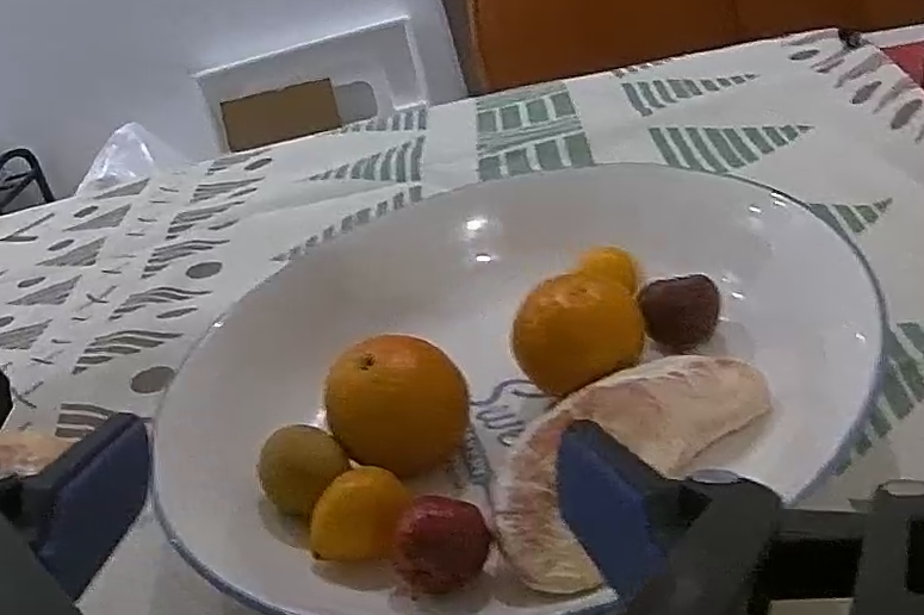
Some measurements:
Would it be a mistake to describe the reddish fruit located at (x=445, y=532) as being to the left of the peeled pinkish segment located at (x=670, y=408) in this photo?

no

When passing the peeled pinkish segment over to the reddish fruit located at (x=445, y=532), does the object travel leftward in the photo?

yes

